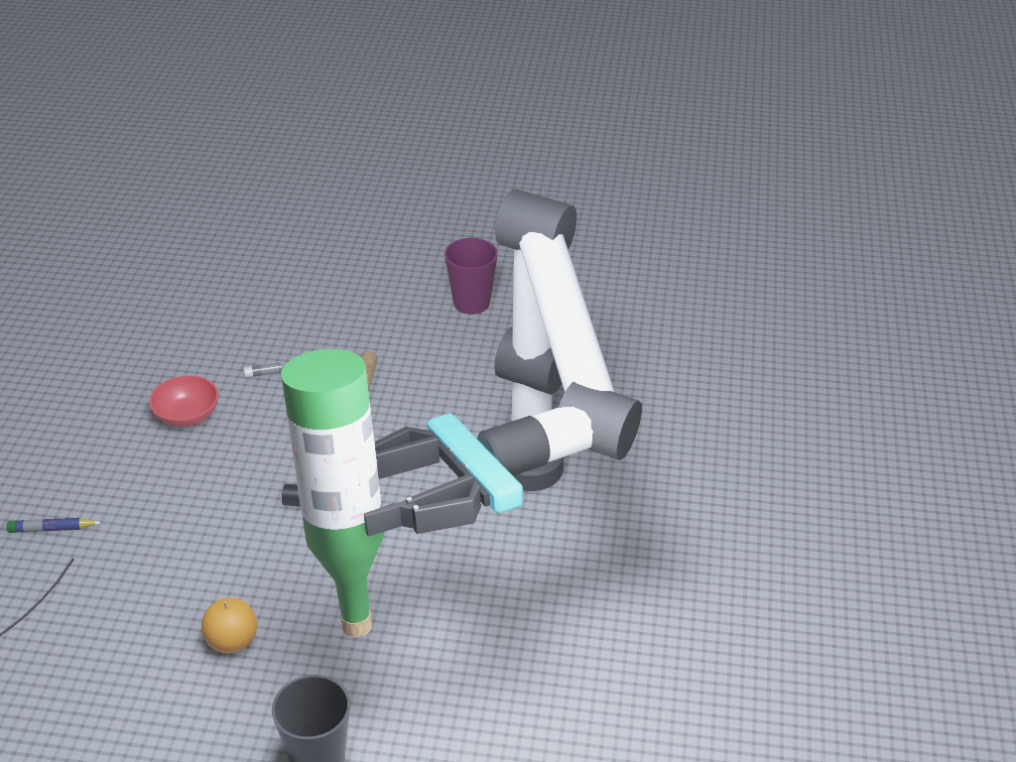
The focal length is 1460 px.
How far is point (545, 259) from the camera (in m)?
1.567
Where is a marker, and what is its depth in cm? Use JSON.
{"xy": [49, 525], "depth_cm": 176.7}
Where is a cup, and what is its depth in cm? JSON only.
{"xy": [313, 716], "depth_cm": 152.5}
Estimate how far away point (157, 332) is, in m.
2.068
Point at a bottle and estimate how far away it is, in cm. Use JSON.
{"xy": [335, 471], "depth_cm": 132.6}
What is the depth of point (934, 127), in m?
2.506
